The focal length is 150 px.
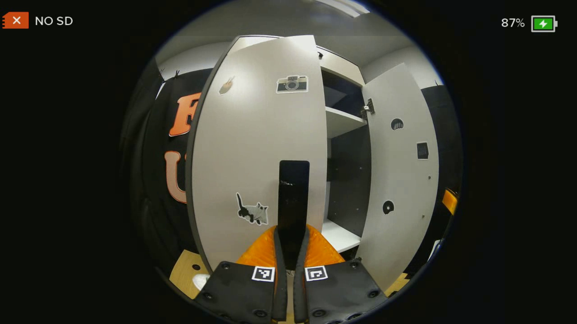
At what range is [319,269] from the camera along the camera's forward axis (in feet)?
0.203

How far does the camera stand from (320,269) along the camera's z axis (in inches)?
2.43

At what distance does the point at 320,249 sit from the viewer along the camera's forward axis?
0.094 metres

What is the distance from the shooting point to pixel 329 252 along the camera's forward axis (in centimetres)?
8.8

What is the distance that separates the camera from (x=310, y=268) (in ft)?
0.212
